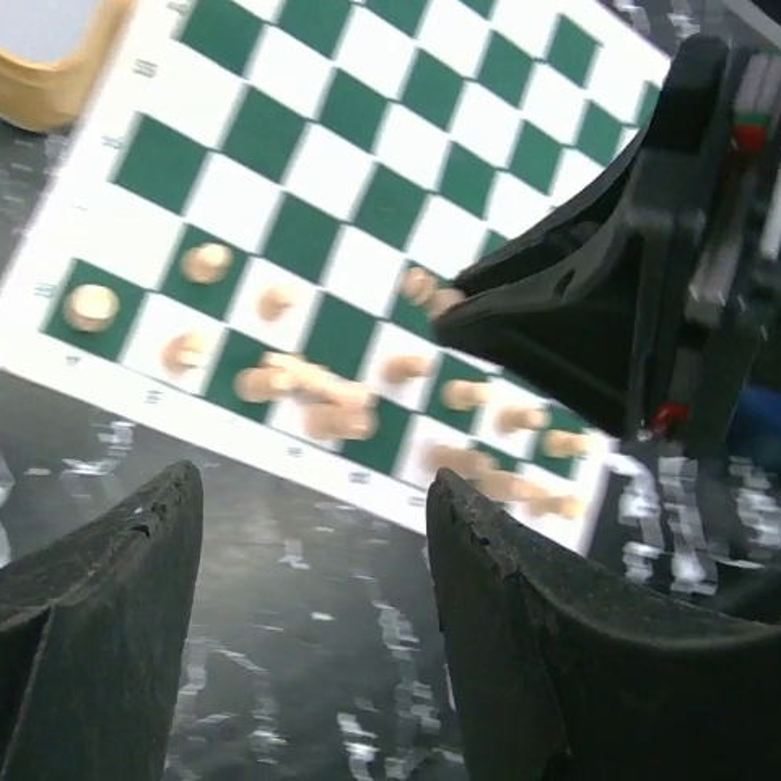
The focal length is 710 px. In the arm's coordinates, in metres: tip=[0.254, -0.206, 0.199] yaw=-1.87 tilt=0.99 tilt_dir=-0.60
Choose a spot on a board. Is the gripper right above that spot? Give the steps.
Board: pixel (342, 137)
Going straight down, the gripper lands at: (151, 454)
Gap right in the picture: about 0.092 m
Gap up in the picture: about 0.158 m
Picture right, in the arm's axes = (cos(yaw), sin(yaw)) = (cos(-1.87), sin(-1.87)) = (-0.295, -0.956)
Picture up, in the arm's axes = (-sin(yaw), cos(yaw)) = (0.956, -0.295)
Move = gap right * picture right + gap up * picture up = 0.092 * (-0.295, -0.956) + 0.158 * (0.956, -0.295) = (0.124, -0.135) m
New position = tip + move = (0.254, -0.206) + (0.124, -0.135) = (0.378, -0.341) m
Length of the move = sqrt(0.124^2 + (-0.135)^2) = 0.183 m
Lined up (within 0.02 m)? 0.183 >= 0.02, so no
